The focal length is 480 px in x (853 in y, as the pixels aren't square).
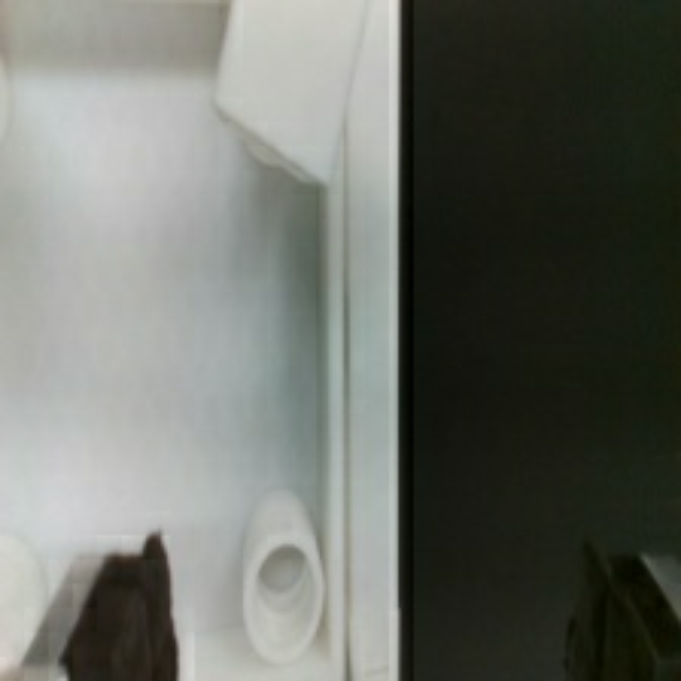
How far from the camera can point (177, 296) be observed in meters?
0.204

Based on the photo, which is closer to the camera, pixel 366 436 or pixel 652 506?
pixel 366 436

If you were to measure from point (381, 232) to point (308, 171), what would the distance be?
76 mm

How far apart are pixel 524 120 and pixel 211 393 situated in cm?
16.2

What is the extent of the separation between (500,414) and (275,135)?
6.48 inches

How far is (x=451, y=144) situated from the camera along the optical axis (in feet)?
0.730

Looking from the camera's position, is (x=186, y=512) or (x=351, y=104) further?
(x=186, y=512)

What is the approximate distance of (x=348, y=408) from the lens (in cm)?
19.7

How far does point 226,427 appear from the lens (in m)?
0.213

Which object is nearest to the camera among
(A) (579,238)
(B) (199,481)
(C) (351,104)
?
(C) (351,104)

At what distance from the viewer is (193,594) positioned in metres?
0.218

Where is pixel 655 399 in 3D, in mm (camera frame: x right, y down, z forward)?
(166, 19, 258)

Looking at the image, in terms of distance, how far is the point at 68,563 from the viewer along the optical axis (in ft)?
0.673

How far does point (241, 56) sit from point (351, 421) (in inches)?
4.15

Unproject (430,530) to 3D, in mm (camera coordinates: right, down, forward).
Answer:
(42, 55, 240)

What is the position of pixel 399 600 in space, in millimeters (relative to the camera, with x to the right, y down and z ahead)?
(27, 75, 240)

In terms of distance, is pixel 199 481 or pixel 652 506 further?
pixel 652 506

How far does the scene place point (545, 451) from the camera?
24.9 centimetres

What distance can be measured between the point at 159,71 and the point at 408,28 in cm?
10.6

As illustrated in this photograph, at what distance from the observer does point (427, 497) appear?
0.781ft

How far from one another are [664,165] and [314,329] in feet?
0.605

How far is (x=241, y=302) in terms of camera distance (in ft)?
0.686

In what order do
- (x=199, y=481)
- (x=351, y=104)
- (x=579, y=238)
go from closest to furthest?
1. (x=351, y=104)
2. (x=199, y=481)
3. (x=579, y=238)
